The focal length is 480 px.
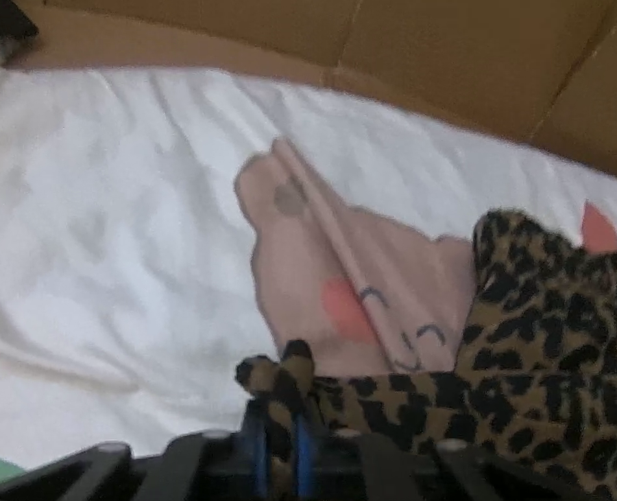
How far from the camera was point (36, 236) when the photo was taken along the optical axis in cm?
20.0

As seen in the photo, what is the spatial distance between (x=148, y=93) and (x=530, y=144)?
36.3 cm

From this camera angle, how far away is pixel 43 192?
0.216 m

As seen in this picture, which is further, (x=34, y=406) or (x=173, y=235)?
(x=173, y=235)

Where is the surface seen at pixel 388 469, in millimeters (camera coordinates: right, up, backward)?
(15, -40, -80)

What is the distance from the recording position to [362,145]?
32.1 cm

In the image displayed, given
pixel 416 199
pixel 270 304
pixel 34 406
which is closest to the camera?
pixel 34 406

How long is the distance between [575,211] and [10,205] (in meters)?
0.408

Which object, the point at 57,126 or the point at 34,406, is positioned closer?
the point at 34,406

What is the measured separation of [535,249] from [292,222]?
0.130m

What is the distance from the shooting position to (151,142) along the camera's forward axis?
0.851ft

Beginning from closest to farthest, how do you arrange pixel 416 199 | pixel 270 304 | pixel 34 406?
1. pixel 34 406
2. pixel 270 304
3. pixel 416 199

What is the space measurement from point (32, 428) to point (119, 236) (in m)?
0.099

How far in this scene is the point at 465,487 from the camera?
71mm

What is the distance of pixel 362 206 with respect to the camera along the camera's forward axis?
0.926 feet

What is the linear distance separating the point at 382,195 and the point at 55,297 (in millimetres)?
197

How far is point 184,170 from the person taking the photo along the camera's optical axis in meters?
0.255

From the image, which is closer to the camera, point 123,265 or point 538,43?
point 123,265

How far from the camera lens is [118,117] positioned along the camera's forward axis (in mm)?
265

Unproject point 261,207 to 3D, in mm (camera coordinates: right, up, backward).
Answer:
(-25, 23, -255)

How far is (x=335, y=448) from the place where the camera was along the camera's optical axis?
0.094 m

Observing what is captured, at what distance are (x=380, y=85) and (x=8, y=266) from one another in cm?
35.0

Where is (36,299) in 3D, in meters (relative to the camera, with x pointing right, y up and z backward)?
(-0.116, -0.019, -0.182)
